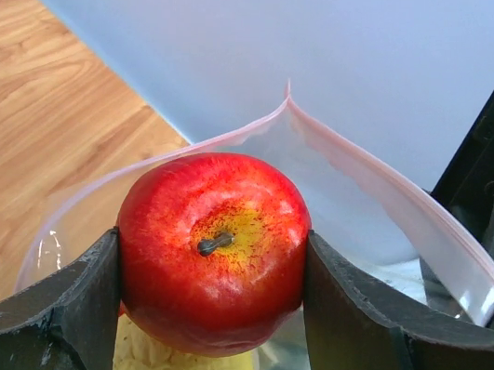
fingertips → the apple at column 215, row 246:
29mm
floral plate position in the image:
Not in view
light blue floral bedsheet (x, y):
Not visible
